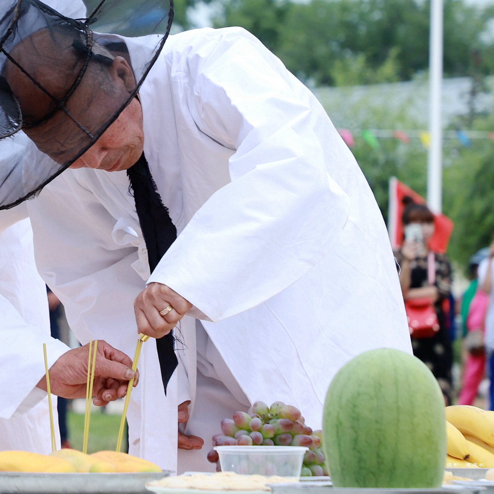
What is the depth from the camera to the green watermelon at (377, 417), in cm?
592.6
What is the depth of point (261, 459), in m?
6.185
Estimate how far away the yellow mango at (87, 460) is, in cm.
617.9
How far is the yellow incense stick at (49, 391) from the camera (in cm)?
660.8
